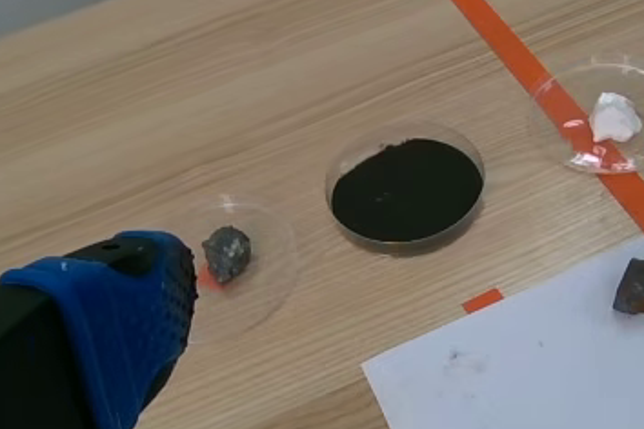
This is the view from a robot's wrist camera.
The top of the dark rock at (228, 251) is 21 millimeters above the table.
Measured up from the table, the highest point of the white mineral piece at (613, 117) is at 16 millimeters.
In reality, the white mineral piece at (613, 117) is 28 millimeters wide.
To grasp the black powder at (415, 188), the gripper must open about 83 millimeters.
